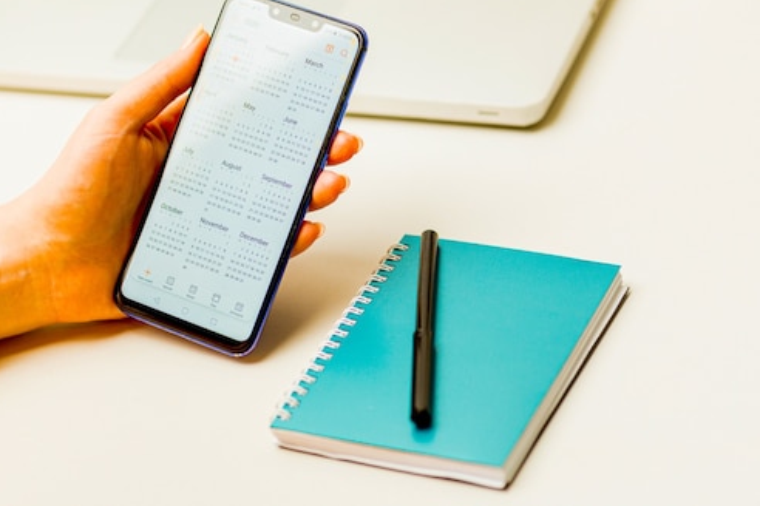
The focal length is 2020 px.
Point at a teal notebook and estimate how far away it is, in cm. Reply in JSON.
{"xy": [473, 366], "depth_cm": 84.2}
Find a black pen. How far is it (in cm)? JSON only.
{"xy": [424, 333], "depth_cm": 85.5}
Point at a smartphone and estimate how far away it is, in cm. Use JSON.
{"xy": [241, 170], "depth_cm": 90.4}
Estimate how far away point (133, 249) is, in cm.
91.5
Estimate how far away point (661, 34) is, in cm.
103.9
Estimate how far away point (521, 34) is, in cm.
102.6
